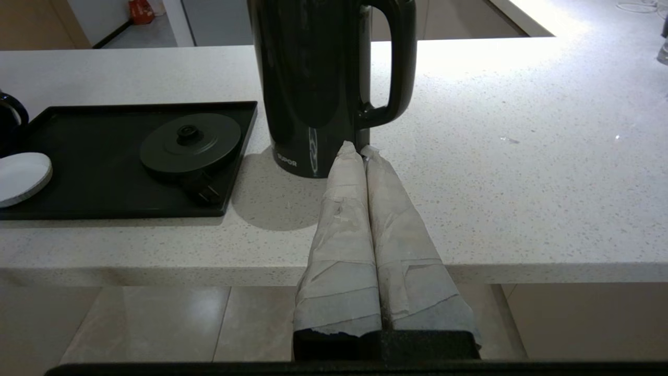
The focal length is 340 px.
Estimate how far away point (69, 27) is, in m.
2.528
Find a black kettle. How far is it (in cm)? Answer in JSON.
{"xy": [311, 33], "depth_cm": 30.8}
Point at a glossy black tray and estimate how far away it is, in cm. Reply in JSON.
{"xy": [89, 136], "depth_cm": 50.6}
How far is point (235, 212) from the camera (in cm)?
39.3
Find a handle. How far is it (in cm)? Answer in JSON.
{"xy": [404, 32], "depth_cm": 29.3}
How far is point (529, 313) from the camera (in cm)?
101.9
